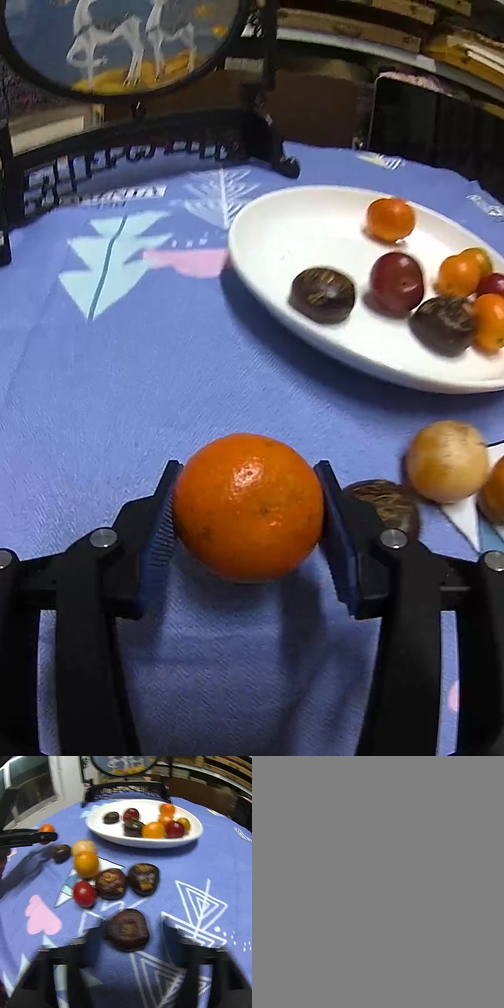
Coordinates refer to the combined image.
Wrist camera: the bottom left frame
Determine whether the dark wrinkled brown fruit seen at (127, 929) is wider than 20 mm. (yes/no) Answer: Yes
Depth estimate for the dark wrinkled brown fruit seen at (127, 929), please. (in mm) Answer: 100
